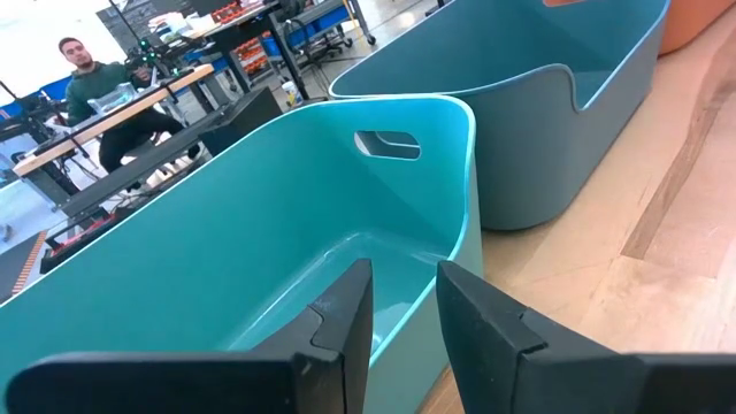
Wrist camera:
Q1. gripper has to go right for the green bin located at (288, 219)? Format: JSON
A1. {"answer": false}

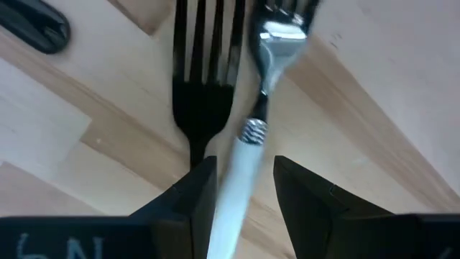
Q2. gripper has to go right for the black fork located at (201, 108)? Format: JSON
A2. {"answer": false}

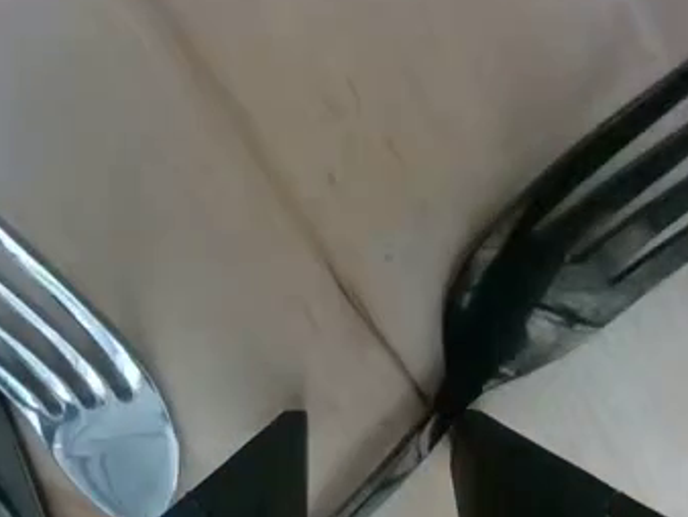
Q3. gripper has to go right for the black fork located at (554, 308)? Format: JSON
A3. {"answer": true}

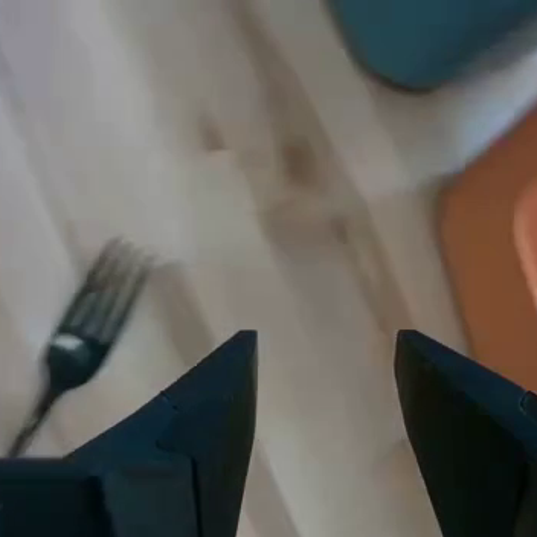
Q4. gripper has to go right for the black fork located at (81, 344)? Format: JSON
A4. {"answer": false}

